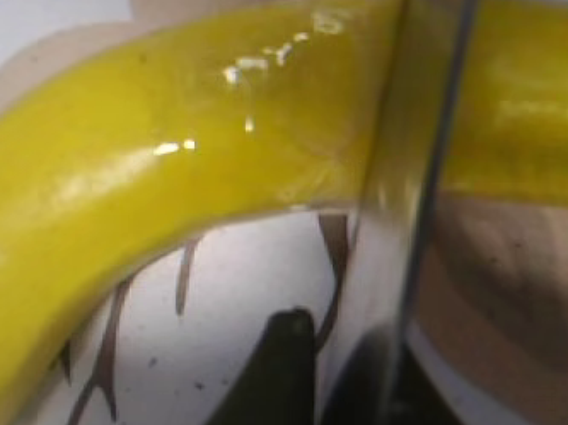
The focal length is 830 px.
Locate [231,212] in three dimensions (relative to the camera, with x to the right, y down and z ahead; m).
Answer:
(-0.008, 0.000, 0.120)

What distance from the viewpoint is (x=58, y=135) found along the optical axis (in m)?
0.116

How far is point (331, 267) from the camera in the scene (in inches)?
5.72

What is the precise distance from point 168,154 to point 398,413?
0.047 metres

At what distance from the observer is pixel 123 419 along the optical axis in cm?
15.2

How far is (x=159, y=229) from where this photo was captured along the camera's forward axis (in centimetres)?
11.9

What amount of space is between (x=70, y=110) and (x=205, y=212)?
2.3cm

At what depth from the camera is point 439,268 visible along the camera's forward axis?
0.144m

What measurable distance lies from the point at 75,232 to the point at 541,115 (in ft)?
0.218

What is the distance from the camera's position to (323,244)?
0.476ft

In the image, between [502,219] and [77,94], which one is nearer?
[77,94]

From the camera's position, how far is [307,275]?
14.6 centimetres

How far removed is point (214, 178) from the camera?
4.59 inches

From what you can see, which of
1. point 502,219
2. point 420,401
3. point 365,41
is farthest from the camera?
point 502,219

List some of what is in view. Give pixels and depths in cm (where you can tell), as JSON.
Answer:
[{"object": "banana", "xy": [139, 174], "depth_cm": 11.5}, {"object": "knife", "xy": [422, 113]}]

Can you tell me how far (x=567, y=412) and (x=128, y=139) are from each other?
0.089 metres

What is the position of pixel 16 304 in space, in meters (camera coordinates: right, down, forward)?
(-0.037, 0.013, 0.119)
